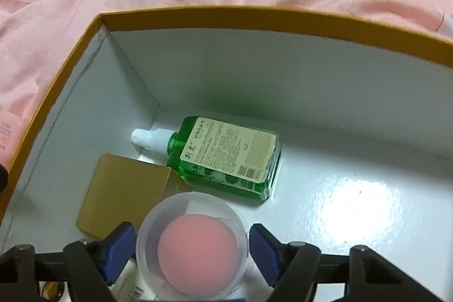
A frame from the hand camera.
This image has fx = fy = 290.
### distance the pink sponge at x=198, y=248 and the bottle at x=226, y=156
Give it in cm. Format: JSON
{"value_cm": 8.8}

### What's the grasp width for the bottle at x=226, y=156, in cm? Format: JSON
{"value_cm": 4.8}

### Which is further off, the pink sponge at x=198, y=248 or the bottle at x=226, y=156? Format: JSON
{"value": "bottle"}

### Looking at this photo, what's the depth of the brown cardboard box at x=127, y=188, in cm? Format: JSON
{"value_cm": 19.1}

